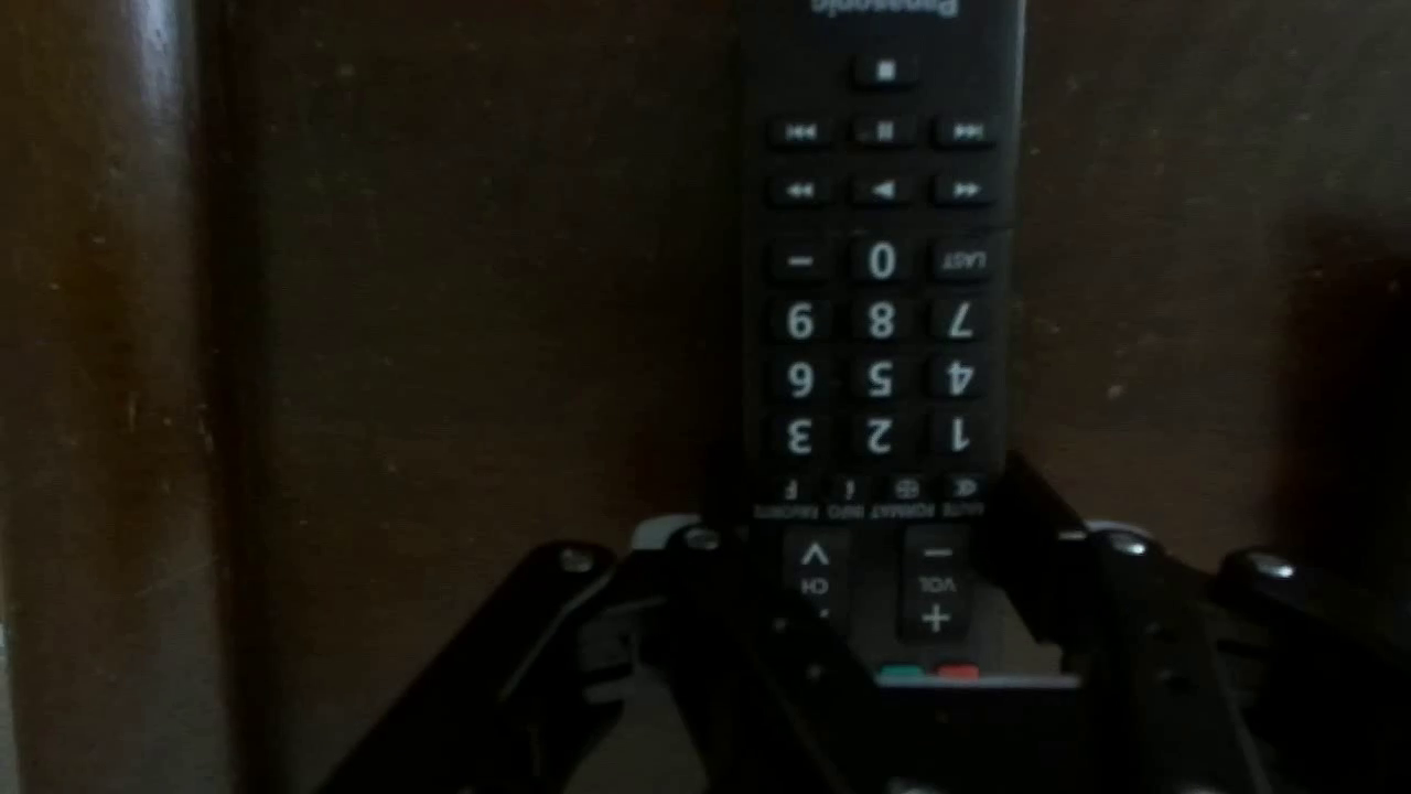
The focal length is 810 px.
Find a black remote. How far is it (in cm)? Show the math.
Position in the image: (879, 119)
Edge pixels: (744, 338), (1004, 338)
Apparent size = 1004 − 744 = 260 px
Physical size ≈ 4.7 cm
Distance from the camera = focal length × physical size ÷ apparent size = 810 × 4.7 ÷ 260 = 14.6 cm
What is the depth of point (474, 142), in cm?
16.8
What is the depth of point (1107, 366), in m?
0.173
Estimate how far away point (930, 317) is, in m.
0.143
